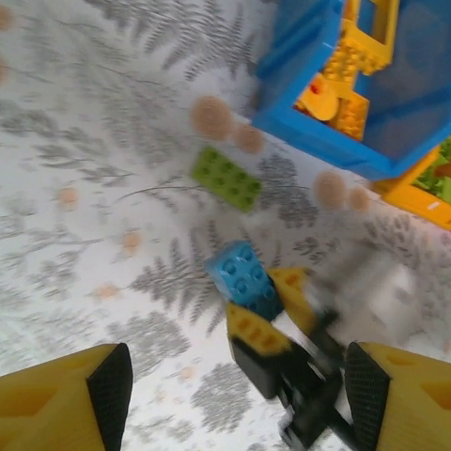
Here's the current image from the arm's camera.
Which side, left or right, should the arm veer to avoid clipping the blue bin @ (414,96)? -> left
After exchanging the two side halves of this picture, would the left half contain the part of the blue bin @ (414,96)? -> yes
